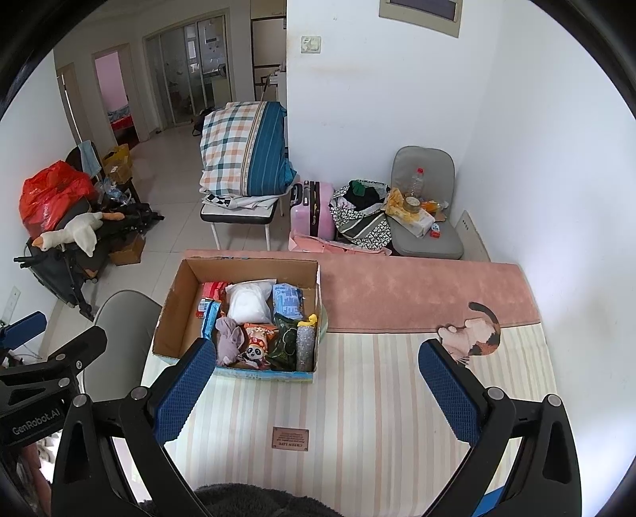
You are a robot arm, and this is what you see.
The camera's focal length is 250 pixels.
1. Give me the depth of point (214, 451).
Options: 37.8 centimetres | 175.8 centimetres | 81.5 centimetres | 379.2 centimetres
37.8 centimetres
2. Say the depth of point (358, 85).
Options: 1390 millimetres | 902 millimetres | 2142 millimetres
902 millimetres
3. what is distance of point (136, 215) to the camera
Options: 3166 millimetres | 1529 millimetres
1529 millimetres
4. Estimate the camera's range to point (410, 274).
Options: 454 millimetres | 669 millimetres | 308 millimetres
669 millimetres
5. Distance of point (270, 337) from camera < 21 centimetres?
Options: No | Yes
No
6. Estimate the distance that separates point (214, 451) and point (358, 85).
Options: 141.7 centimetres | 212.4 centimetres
141.7 centimetres
